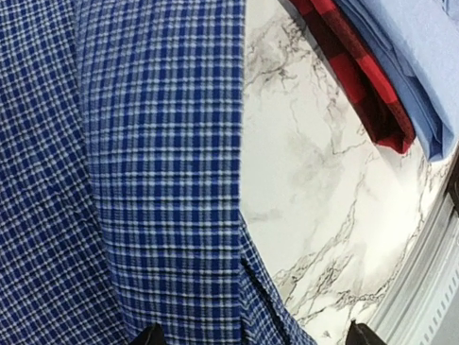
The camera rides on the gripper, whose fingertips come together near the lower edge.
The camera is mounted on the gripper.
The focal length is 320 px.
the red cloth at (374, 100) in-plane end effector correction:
Right 3.6 inches, then up 1.8 inches
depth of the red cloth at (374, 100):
8.9 inches
